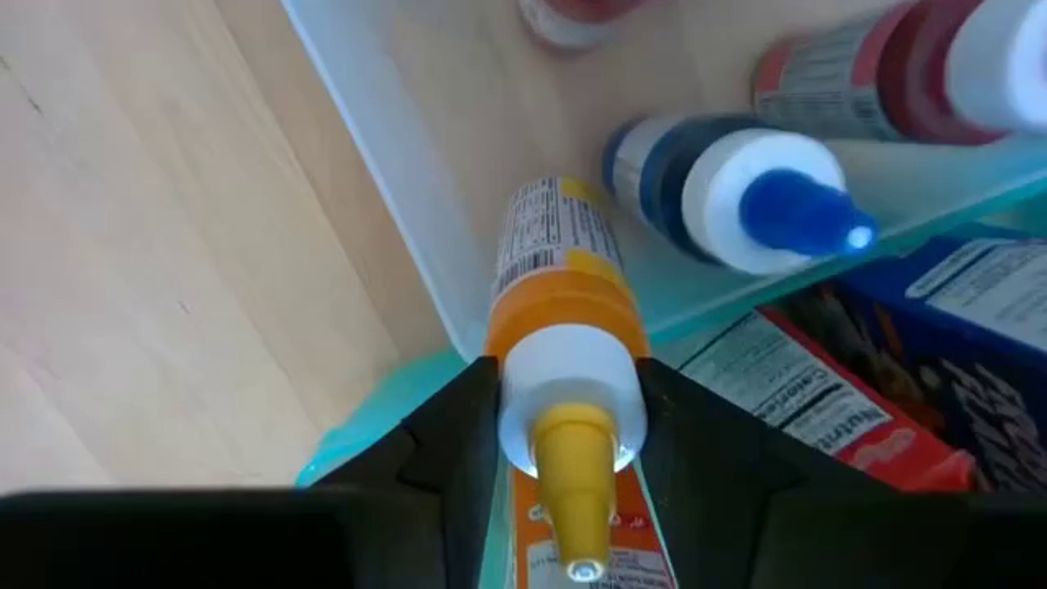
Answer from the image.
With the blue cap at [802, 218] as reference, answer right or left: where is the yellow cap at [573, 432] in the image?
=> left
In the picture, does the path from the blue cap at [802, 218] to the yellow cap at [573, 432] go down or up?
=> down
